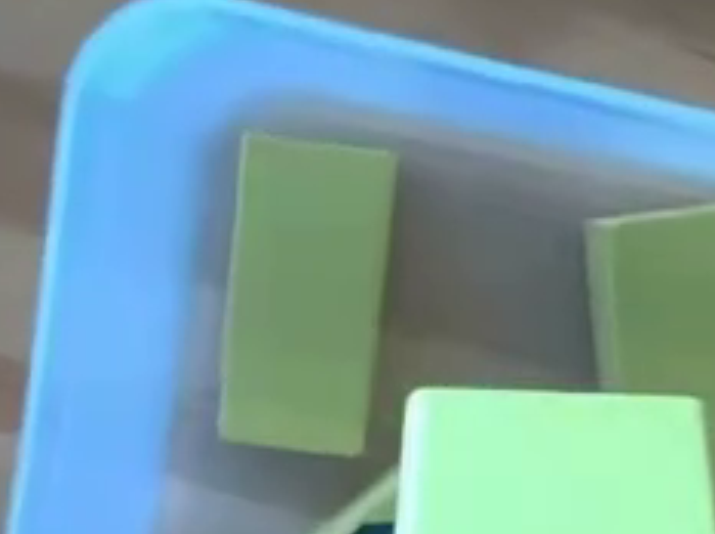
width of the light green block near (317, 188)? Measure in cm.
About 2.9 cm
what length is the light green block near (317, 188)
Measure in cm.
About 6.0 cm
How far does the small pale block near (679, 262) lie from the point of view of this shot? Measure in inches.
About 7.3 in
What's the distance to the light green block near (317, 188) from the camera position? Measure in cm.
About 19.1 cm
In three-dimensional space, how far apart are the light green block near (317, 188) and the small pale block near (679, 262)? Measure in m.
About 0.070 m
